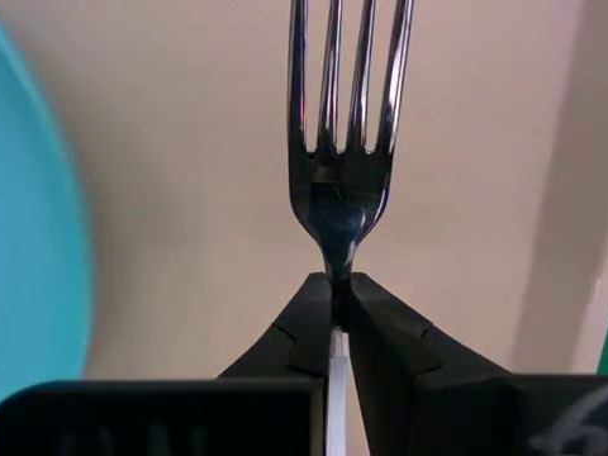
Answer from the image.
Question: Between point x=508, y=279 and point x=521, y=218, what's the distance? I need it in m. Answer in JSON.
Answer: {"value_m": 0.024}

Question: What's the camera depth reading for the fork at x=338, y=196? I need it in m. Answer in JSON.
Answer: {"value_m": 0.097}

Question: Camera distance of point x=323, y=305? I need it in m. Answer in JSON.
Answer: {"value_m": 0.084}

